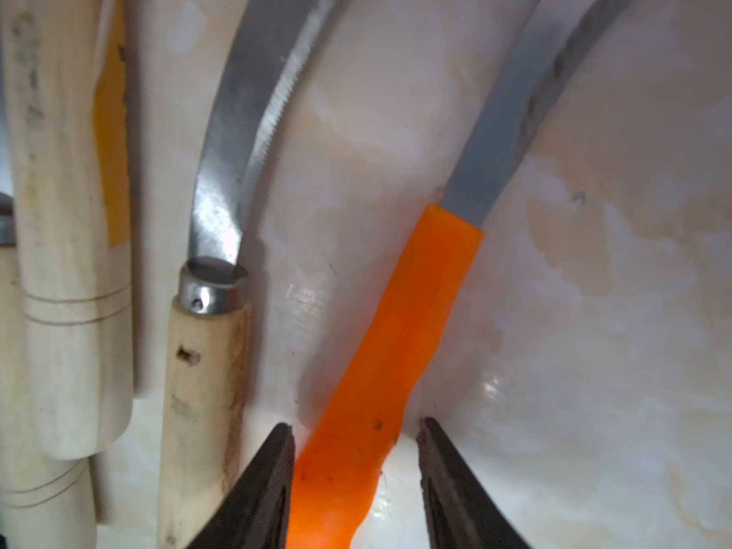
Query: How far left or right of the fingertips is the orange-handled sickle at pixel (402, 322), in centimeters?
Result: right 1.1 cm
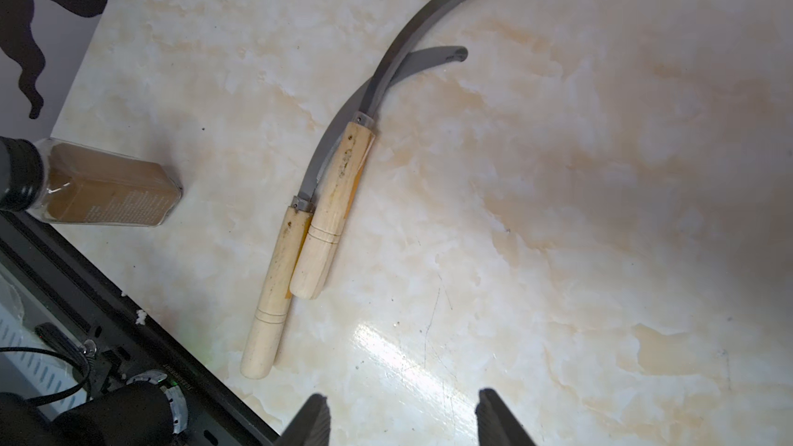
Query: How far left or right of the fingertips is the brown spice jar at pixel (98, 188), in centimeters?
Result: left 20.9 cm
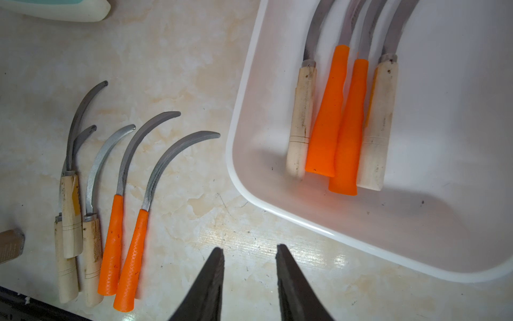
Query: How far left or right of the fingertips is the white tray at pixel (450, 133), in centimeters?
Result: right 21.6 cm
